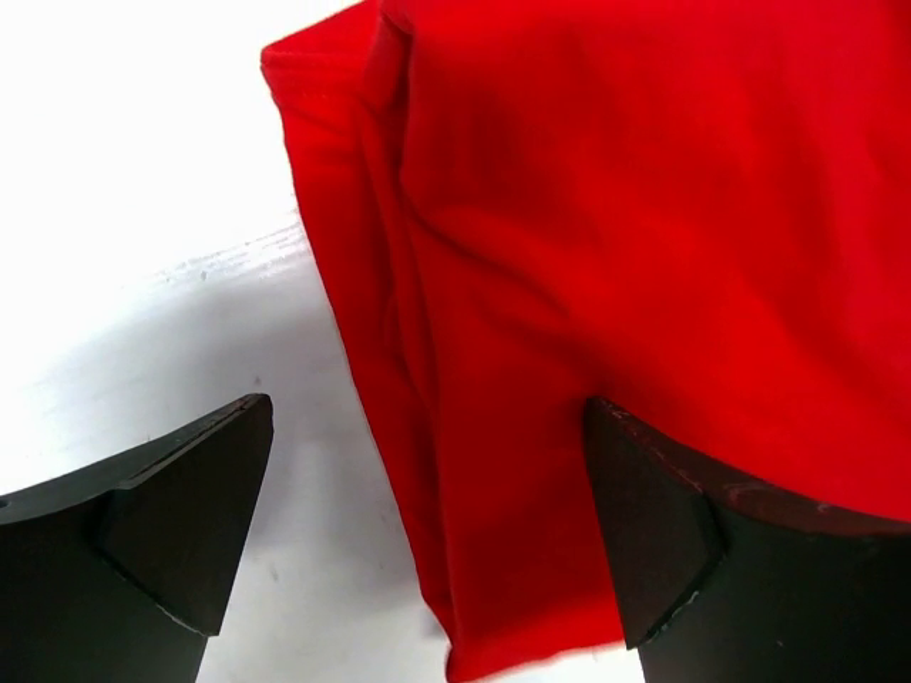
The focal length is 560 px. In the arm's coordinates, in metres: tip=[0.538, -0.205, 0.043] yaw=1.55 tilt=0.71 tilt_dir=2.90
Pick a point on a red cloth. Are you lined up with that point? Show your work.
Red cloth: at (636, 202)
Where the gripper would land if lowered straight down: (424, 409)
Gap right in the picture ≈ 0.054 m
Gap up in the picture ≈ 0.054 m
Picture right, in the arm's axes = (cos(yaw), sin(yaw)) = (cos(1.55), sin(1.55)) = (0.021, 1.000)
Picture up, in the arm's axes = (-sin(yaw), cos(yaw)) = (-1.000, 0.021)
Move = gap right * picture right + gap up * picture up = 0.054 * (0.021, 1.000) + 0.054 * (-1.000, 0.021) = (-0.053, 0.055) m
Target = tip + move = (0.538, -0.205) + (-0.053, 0.055) = (0.485, -0.150) m
Length of the move = sqrt((-0.053)^2 + 0.055^2) = 0.076 m
Lined up (within 0.02 m)? 0.076 >= 0.02, so no
